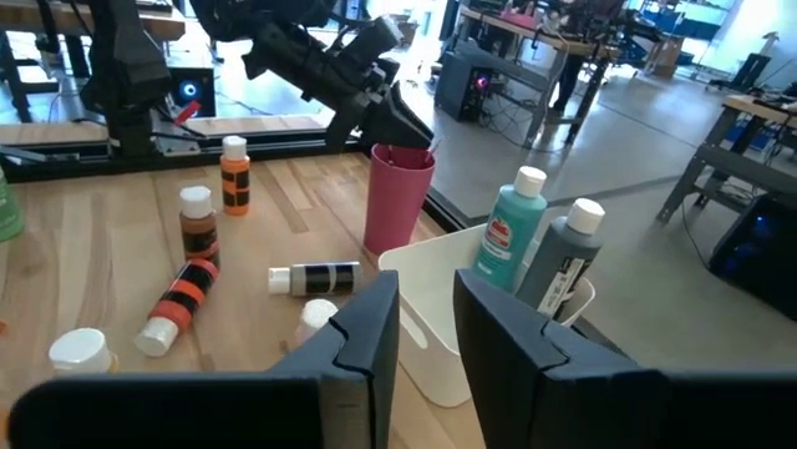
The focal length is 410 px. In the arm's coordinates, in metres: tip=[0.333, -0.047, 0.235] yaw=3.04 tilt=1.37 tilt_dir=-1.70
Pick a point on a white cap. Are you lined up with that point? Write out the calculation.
White cap: at (79, 349)
Going straight down, the gripper lands: below the picture
Error right in the picture ~ -0.181 m
Error up in the picture ~ 0.076 m
Picture right, in the arm's axes = (cos(yaw), sin(yaw)) = (cos(3.04), sin(3.04)) = (-0.995, 0.101)
Picture up, in the arm's axes = (-sin(yaw), cos(yaw)) = (-0.101, -0.995)
Move = error right * picture right + error up * picture up = -0.181 * (-0.995, 0.101) + 0.076 * (-0.101, -0.995) = (0.172, -0.094) m
Goal = tip + move = (0.333, -0.047) + (0.172, -0.094) = (0.505, -0.141) m
Distance to move = sqrt(0.172**2 + (-0.094)**2) = 0.196 m
Lined up (within 0.02 m)? 0.196 >= 0.02, so no
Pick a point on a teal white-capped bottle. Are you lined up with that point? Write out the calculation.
Teal white-capped bottle: at (521, 205)
Going straight down, the gripper lands: below the picture
Error right in the picture ~ 0.130 m
Error up in the picture ~ 0.267 m
Picture right, in the arm's axes = (cos(yaw), sin(yaw)) = (cos(3.04), sin(3.04)) = (-0.995, 0.101)
Picture up, in the arm's axes = (-sin(yaw), cos(yaw)) = (-0.101, -0.995)
Move = error right * picture right + error up * picture up = 0.130 * (-0.995, 0.101) + 0.267 * (-0.101, -0.995) = (-0.156, -0.253) m
Goal = tip + move = (0.333, -0.047) + (-0.156, -0.253) = (0.177, -0.300) m
Distance to move = sqrt((-0.156)**2 + (-0.253)**2) = 0.297 m
Lined up (within 0.02 m)? 0.297 >= 0.02, so no
